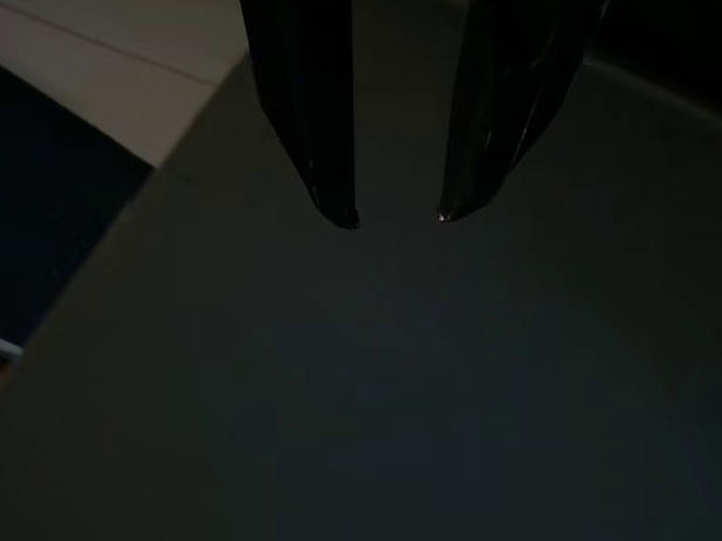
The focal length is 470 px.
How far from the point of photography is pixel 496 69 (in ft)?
0.229

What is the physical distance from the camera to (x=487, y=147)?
0.083 meters

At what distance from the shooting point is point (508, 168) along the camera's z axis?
0.288ft

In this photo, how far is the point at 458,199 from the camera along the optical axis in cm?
9.8

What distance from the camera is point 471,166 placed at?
0.090 metres
